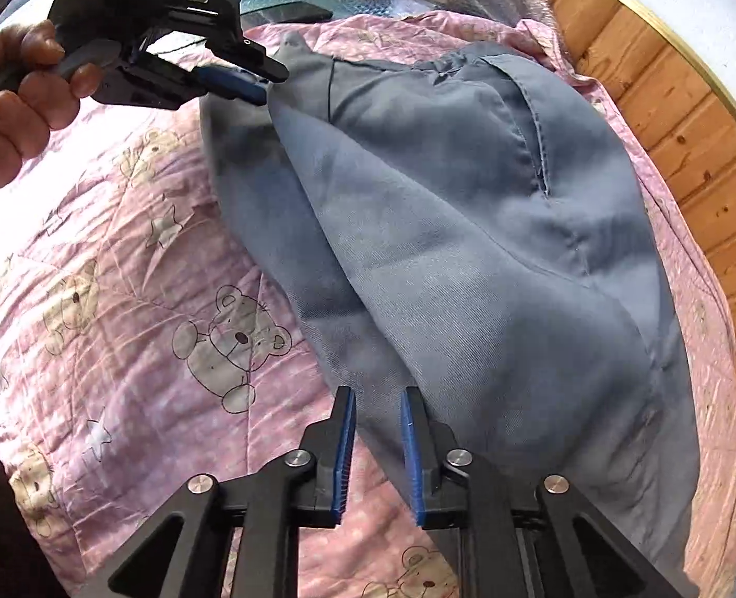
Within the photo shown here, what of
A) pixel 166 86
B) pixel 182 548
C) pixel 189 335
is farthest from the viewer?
pixel 189 335

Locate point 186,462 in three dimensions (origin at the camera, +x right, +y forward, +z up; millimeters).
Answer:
(-97, 134, -85)

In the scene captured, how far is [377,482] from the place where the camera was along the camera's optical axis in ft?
0.487

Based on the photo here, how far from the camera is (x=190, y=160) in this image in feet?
0.607

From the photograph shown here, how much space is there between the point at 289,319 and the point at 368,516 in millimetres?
115

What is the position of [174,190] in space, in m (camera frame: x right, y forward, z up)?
(-0.129, 0.178, 0.073)

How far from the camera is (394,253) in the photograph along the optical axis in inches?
5.34

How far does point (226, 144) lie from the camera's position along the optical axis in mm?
170

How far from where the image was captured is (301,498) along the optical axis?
0.202 feet

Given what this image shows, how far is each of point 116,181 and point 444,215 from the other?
228 millimetres

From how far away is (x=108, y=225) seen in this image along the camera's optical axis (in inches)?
6.48

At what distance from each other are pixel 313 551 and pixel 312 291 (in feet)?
0.461

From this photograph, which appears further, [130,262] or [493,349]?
[130,262]

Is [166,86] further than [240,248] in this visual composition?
No

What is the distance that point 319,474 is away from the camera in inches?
2.70

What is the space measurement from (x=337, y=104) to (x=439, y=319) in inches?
6.43

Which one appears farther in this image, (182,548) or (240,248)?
(240,248)

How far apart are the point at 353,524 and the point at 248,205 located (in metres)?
0.182

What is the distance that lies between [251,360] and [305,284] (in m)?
0.051

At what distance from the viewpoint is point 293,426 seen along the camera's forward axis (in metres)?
0.153

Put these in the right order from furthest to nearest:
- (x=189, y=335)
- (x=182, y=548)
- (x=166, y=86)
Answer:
(x=189, y=335) → (x=166, y=86) → (x=182, y=548)

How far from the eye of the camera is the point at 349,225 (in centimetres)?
14.4

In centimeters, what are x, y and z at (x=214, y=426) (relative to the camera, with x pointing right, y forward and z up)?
(-8.0, 14.5, -6.5)
